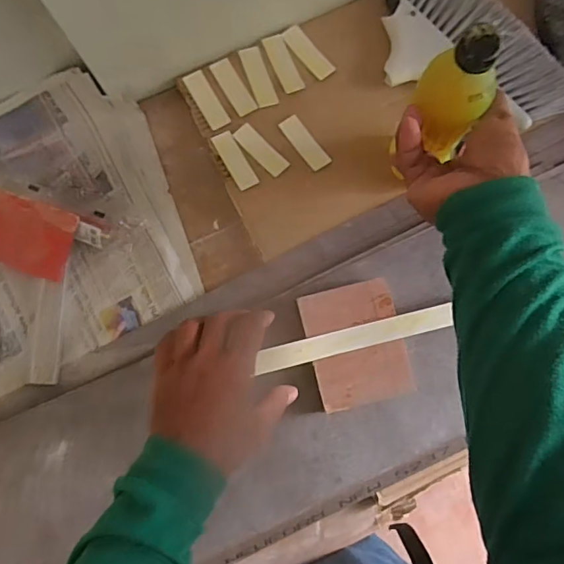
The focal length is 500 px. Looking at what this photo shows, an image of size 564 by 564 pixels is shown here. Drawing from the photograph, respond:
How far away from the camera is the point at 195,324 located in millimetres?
431

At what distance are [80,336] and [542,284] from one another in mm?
441

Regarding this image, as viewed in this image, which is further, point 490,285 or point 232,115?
point 232,115

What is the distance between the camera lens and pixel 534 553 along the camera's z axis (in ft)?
0.852

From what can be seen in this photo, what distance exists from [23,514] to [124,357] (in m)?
0.184

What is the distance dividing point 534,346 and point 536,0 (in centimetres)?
45.7

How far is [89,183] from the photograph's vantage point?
21.36 inches

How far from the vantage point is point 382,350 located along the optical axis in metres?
0.490

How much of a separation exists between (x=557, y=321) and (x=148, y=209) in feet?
1.354

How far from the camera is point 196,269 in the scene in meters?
0.551

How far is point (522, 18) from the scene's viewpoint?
0.572 metres

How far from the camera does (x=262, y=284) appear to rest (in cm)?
53.5

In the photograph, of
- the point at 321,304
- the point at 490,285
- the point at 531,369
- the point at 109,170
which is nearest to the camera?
the point at 531,369

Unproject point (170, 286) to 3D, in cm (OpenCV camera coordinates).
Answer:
(-12.0, 0.5, 54.5)

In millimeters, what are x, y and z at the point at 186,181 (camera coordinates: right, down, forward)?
(-106, -111, 562)

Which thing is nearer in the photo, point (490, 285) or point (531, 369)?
point (531, 369)

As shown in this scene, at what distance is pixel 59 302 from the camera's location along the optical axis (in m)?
0.535

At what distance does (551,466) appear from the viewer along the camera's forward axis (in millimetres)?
269

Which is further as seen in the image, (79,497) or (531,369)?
(79,497)

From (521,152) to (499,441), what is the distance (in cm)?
21.7

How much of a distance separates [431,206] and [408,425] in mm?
234

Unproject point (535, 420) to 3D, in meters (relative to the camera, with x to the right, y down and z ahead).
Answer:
(0.144, 0.079, 0.285)

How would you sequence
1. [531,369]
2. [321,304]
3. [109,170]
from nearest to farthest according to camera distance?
[531,369], [321,304], [109,170]
